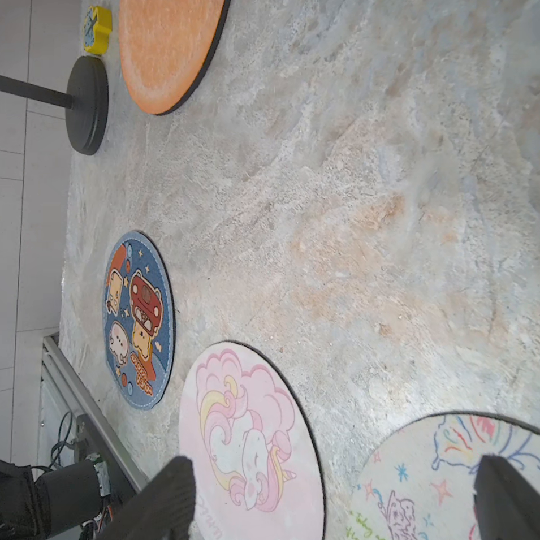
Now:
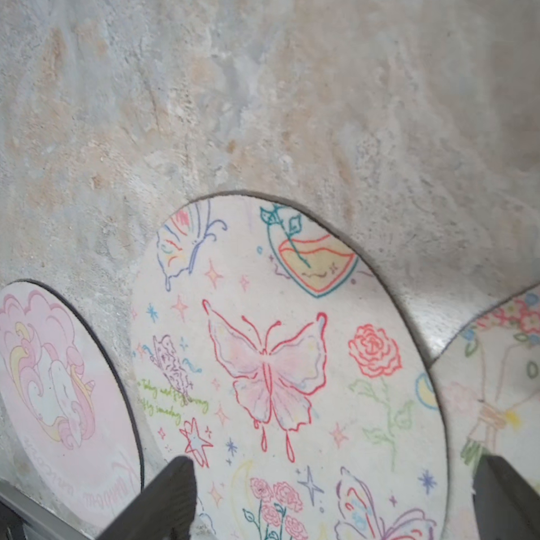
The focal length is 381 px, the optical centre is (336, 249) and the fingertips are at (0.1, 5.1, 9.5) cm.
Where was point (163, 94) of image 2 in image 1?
[510, 314]
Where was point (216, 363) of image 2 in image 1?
out of view
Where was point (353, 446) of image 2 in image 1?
out of view
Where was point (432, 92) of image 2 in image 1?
out of view
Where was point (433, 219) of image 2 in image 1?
out of view
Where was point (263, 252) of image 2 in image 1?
out of view
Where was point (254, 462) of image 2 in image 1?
out of view
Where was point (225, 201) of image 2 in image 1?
out of view
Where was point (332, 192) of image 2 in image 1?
out of view
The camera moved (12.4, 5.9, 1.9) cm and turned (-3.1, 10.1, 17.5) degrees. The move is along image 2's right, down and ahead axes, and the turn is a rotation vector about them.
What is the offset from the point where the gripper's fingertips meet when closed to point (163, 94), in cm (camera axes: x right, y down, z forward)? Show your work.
Match in image 1: (510, 314)
Lens distortion: small
Without the rotation = (510, 314) rotated by (3.1, -10.1, -17.5) degrees = (442, 248)
Disparity in x = 442 - 163 = 279 px
Pixels from centre = 442 - 336 = 106 px
Depth = (focal length · move right - pixels from centre · move ahead) / disparity = (381 · 12.4 - 106 · 1.9) / 279 = (4724.4 - 201.4) / 279 = 4523 / 279 = 16.2 cm
Right of the camera ≈ -7.4 cm
Down from the camera ≈ -6.2 cm
From the fingertips = (right, down, depth) - fingertips = (-7.4, -6.2, 16.2) - (0.1, 5.1, 9.5) = (-7.5, -11.3, 6.7) cm
Between the fingers? no
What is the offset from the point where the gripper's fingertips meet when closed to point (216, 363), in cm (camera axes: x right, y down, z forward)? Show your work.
Match in image 1: out of view, so can't triangulate
Depth ≈ 18.3 cm
Right of the camera ≈ -5.8 cm
Down from the camera ≈ 5.1 cm
From the fingertips = (right, down, depth) - fingertips = (-5.8, 5.1, 18.3) - (0.1, 5.1, 9.5) = (-5.9, 0.0, 8.8) cm
Between the fingers? no
